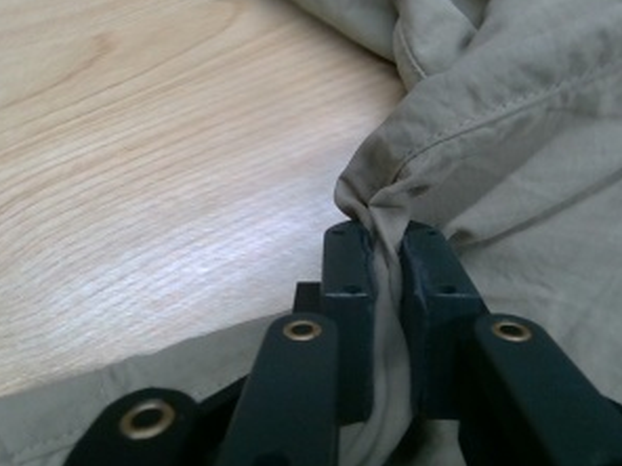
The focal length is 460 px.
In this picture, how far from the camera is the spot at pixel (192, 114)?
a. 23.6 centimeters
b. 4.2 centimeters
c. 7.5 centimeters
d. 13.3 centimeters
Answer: d.
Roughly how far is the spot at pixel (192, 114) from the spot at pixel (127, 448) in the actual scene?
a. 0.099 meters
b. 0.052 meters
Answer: a.
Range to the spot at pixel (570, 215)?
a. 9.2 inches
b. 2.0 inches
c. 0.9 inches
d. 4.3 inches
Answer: d.
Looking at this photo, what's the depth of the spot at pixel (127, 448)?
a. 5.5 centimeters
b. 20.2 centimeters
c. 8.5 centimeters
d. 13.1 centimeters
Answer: a.
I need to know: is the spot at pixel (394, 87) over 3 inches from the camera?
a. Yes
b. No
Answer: a.
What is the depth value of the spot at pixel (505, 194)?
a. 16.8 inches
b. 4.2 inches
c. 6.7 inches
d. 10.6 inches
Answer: b.
